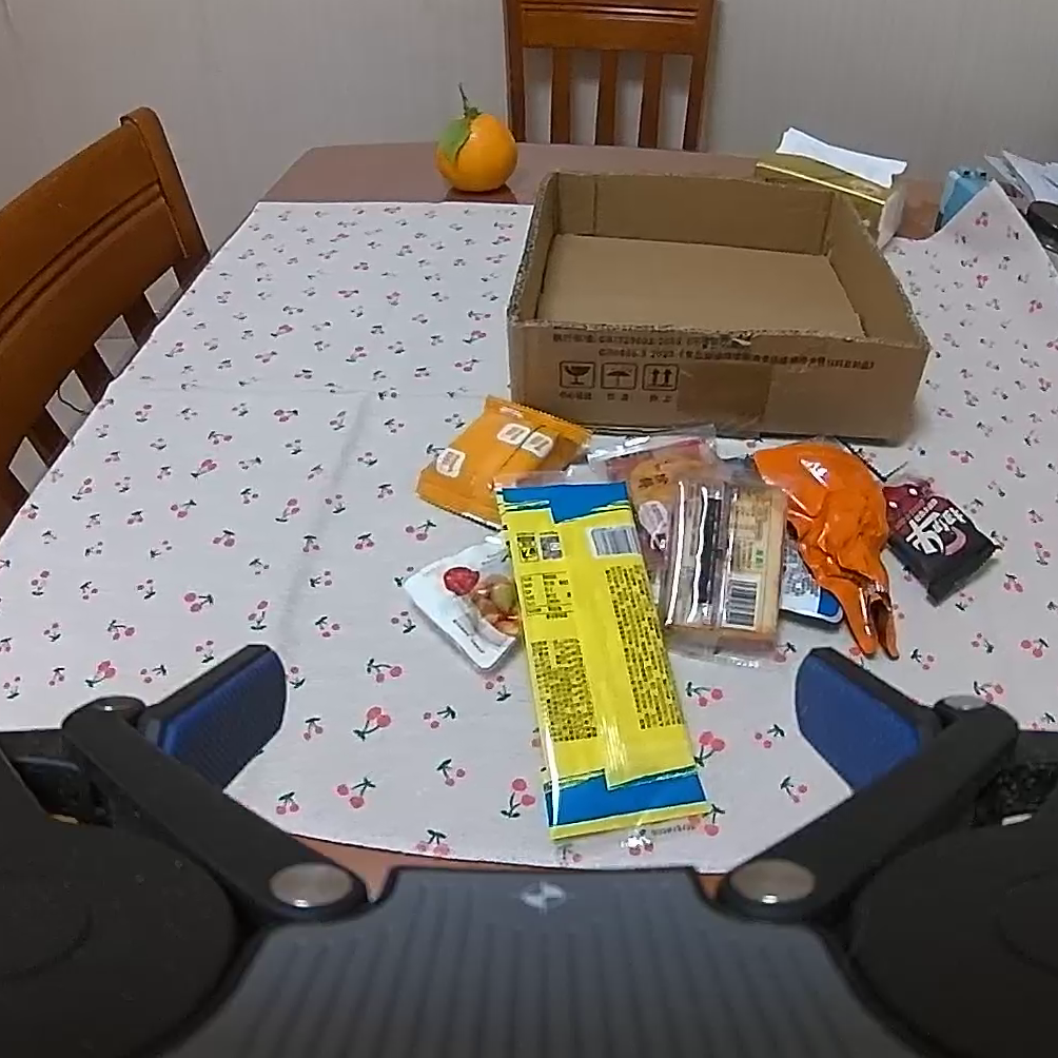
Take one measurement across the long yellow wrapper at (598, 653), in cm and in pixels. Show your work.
True span ≈ 6.3 cm
Edges: (528, 665), (665, 642)
Apparent span = √((665 − 528)² + (665 − 642)²) = 139 px
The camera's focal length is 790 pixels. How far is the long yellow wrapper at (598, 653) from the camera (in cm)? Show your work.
Depth = focal length × true span ÷ apparent span = 790 × 6.3 ÷ 139 = 35.8 cm
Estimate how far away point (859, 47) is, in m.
1.268
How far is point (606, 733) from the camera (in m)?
0.318
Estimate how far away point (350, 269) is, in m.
0.636
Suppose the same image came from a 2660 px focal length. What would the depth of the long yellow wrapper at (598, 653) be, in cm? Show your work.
Depth = focal length × true span ÷ apparent span = 2660 × 6.3 ÷ 139 = 120.6 cm
